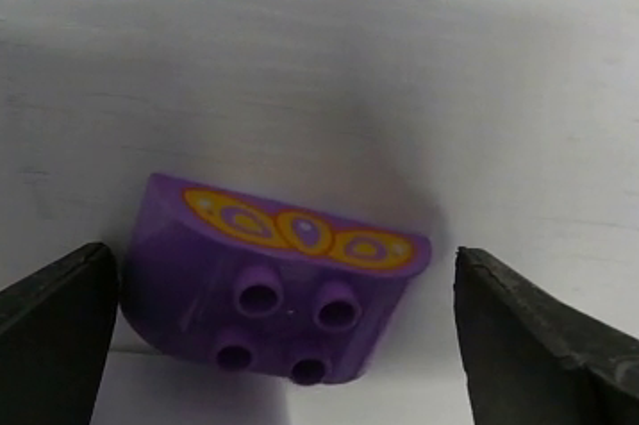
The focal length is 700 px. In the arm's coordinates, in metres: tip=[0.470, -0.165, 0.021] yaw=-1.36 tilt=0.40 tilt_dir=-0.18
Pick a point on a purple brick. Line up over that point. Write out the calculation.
Purple brick: pixel (277, 275)
Going straight down, the gripper lands at: (282, 262)
Gap right in the image ~ -0.003 m
Gap up in the image ~ 0.010 m
Image right, in the arm's axes = (cos(yaw), sin(yaw)) = (cos(-1.36), sin(-1.36)) = (0.209, -0.978)
Image up, in the arm's axes = (-sin(yaw), cos(yaw)) = (0.978, 0.209)
Move = gap right * image right + gap up * image up = -0.003 * (0.209, -0.978) + 0.010 * (0.978, 0.209) = (0.009, 0.005) m
New position = tip + move = (0.470, -0.165) + (0.009, 0.005) = (0.479, -0.160) m
Distance to move = sqrt(0.009**2 + 0.005**2) = 0.010 m
Already lined up (within 0.02 m)? 0.010 < 0.02, so yes
